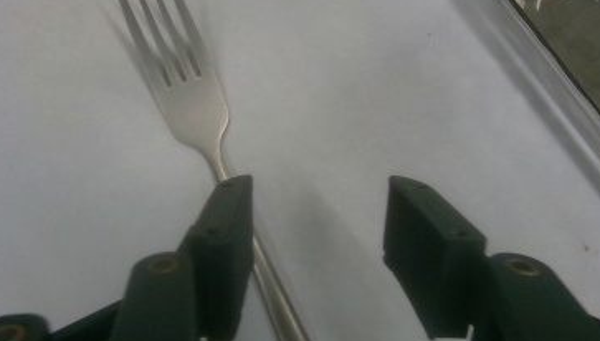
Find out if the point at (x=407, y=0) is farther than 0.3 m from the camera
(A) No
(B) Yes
A
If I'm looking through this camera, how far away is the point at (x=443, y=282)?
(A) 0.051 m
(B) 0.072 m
B
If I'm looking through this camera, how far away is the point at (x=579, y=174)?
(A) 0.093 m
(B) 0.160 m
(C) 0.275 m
B
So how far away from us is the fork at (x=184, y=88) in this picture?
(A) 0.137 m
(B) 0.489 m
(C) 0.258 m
A
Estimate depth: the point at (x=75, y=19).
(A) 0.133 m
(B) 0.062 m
A
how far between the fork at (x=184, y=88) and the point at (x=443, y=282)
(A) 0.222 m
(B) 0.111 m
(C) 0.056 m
B
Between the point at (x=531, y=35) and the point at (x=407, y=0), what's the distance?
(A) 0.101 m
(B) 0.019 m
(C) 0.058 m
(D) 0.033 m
C
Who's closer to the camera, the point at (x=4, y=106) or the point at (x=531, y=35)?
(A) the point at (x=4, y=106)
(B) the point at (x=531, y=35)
A
